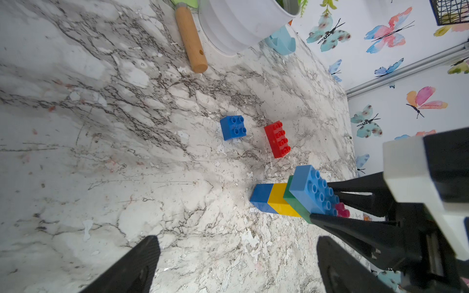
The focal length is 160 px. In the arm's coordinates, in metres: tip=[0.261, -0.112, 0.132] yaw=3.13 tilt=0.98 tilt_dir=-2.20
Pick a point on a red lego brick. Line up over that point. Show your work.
Red lego brick: at (274, 130)
Spot straight below the gripper: (165, 222)
Error right in the image ≈ 0.179 m
Error up in the image ≈ 0.140 m
Image right, in the arm's axes = (cos(yaw), sin(yaw)) = (cos(3.13), sin(3.13)) = (-1.000, 0.012)
Image up, in the arm's axes = (-sin(yaw), cos(yaw)) = (-0.012, -1.000)
Move = error right × image right + error up × image up = 0.179 × (-1.000, 0.012) + 0.140 × (-0.012, -1.000) = (-0.181, -0.138) m
Target = tip + move = (0.261, -0.112) + (-0.181, -0.138) = (0.080, -0.250) m
Distance to move = √((-0.181)² + (-0.138)²) = 0.228 m
Lined up before moving (within 0.02 m)? 0.228 ≥ 0.02, so no
